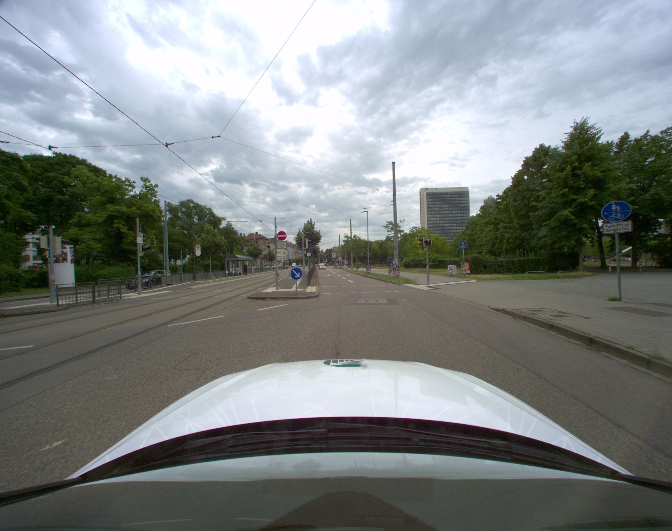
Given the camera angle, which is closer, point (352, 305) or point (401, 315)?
point (401, 315)

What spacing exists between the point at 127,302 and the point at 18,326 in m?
4.94

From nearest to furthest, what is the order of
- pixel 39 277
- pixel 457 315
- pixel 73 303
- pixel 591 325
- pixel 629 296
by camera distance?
1. pixel 591 325
2. pixel 457 315
3. pixel 629 296
4. pixel 73 303
5. pixel 39 277

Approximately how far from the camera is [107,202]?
27139mm

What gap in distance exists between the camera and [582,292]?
9.78 meters

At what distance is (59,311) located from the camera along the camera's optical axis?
9427 mm

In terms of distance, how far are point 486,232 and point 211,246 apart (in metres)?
39.5

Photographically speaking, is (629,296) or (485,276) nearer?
(629,296)

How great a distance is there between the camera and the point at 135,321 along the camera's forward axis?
731 cm

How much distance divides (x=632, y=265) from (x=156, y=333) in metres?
35.7

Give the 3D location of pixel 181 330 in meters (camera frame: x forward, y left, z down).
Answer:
(6.02, 3.81, 1.58)

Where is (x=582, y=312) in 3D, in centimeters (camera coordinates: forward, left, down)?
(637, -612, 121)

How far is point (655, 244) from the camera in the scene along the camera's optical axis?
2637 cm

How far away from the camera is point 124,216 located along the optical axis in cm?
2869

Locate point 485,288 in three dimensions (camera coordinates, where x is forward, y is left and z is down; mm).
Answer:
(12705, -7307, 1220)

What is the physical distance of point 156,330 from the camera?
6.22 meters

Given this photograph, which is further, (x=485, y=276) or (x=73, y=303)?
(x=485, y=276)

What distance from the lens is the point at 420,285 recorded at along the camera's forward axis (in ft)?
54.0

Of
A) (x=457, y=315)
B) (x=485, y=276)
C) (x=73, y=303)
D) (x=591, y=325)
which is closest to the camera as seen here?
(x=591, y=325)

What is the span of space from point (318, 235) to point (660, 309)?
25280mm

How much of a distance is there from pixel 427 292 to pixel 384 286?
4.30m

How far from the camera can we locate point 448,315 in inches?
287

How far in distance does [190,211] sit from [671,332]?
5393 cm
